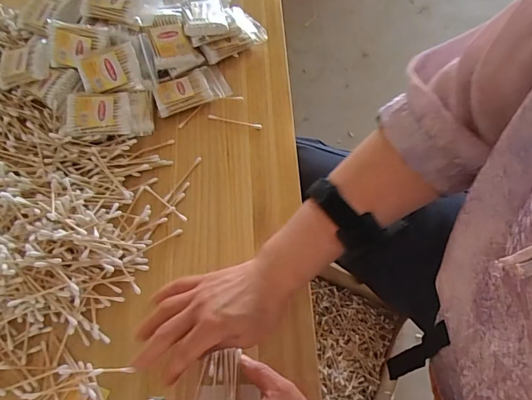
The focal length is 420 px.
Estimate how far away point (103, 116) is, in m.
0.510
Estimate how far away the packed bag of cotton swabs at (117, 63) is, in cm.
53.2
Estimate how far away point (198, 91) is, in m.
0.550
